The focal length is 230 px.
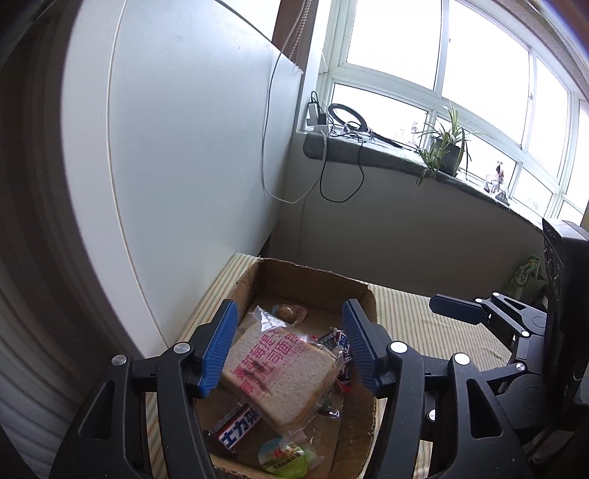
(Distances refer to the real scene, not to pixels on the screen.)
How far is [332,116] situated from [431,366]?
4.694 ft

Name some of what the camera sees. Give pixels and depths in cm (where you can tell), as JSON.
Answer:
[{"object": "pale wrapper", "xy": [289, 313], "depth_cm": 30.4}, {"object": "blue-and-white label", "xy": [236, 429], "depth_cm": 14.9}, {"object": "small round green-lidded cup", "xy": [284, 455]}, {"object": "open brown cardboard box", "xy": [363, 299]}]

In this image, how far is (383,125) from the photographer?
3.865 ft

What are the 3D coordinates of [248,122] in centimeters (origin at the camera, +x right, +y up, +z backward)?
(-6.7, 19.6, -32.2)

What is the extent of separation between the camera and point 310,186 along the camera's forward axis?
0.706 meters

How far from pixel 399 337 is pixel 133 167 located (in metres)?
0.384

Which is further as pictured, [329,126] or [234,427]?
[329,126]

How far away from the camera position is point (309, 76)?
23.54 inches

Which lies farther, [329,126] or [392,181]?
[329,126]

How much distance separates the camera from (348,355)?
0.779 feet

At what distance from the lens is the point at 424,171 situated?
56.6 centimetres

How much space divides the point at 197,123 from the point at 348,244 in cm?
66.4

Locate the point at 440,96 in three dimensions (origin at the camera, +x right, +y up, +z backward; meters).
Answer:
(0.947, 0.932, -0.958)

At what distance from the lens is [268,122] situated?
40.9 cm

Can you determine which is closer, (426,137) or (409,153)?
(426,137)

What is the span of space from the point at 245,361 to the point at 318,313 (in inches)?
6.22

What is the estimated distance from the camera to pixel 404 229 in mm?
702

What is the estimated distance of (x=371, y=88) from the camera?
1.066 m
